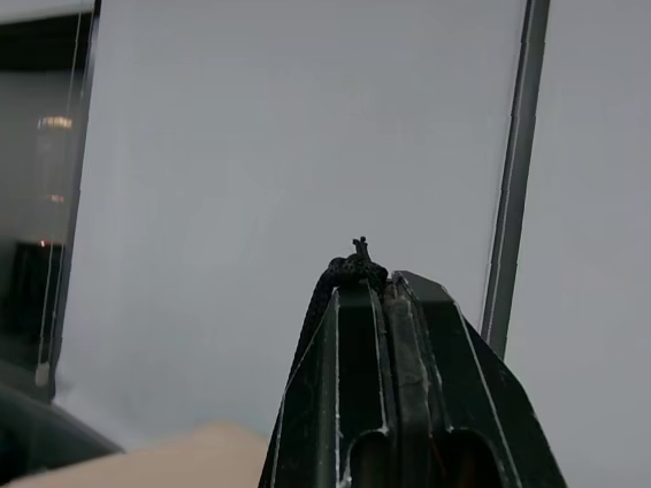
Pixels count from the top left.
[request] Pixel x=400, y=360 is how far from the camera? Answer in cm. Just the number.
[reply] 6.7
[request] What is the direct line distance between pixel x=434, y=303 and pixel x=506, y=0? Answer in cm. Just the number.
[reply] 84.4
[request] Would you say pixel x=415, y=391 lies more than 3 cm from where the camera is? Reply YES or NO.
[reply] YES.
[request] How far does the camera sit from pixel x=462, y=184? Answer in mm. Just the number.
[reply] 785
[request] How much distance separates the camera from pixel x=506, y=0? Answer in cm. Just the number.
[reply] 75.1
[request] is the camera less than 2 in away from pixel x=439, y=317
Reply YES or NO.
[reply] NO.
